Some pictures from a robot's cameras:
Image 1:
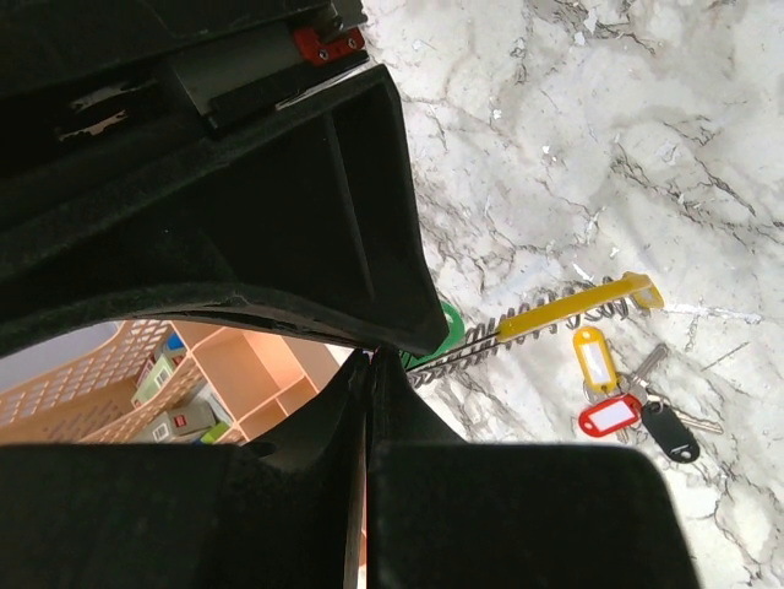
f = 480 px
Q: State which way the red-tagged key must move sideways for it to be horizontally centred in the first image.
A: left
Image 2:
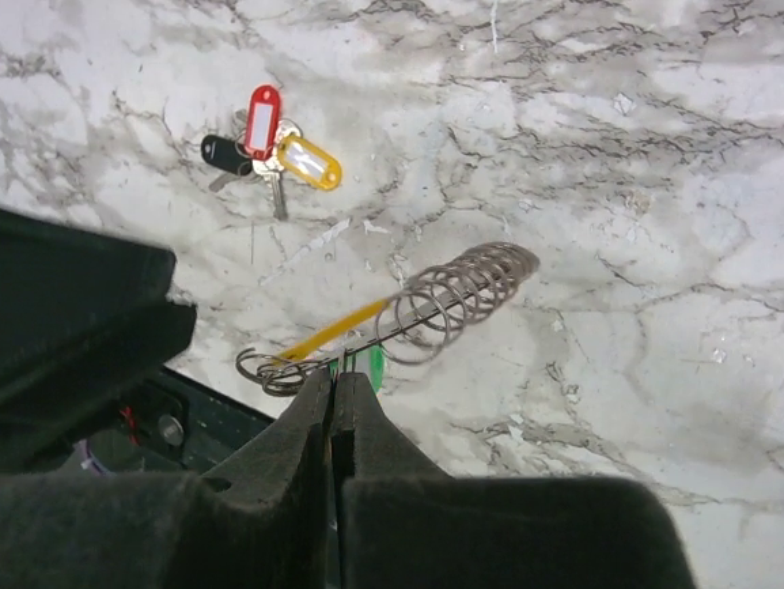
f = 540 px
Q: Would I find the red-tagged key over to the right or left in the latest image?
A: left
